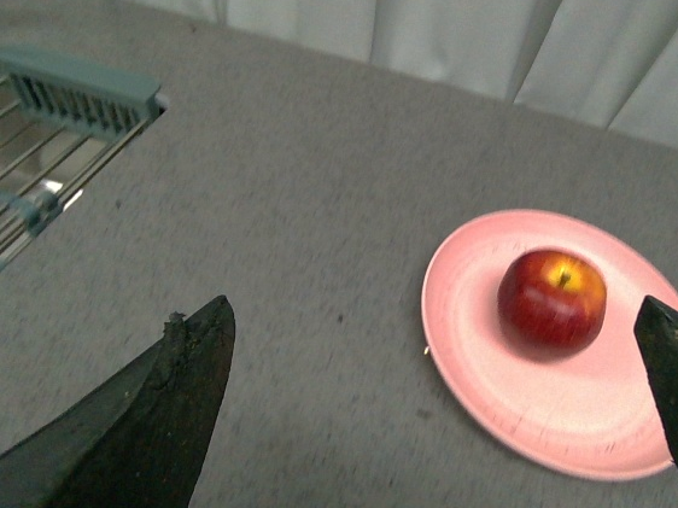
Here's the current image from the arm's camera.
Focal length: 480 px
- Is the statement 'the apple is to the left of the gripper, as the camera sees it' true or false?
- False
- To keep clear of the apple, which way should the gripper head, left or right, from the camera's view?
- Left
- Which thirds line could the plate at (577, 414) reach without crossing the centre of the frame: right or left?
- Right
